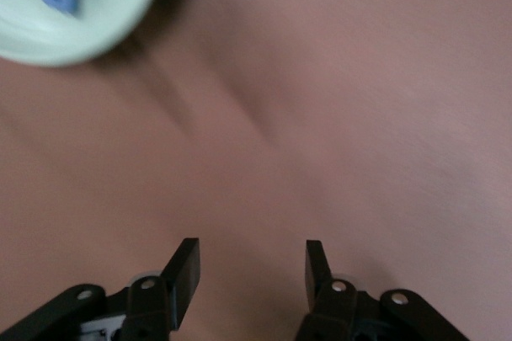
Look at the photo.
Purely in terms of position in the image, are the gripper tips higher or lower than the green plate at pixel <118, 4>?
lower
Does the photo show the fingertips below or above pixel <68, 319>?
above
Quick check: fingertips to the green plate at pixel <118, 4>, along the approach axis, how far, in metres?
0.045 metres
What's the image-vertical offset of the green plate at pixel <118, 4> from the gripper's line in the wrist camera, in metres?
up: 0.143 metres
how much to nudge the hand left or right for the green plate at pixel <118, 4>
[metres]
left: 0.083 metres
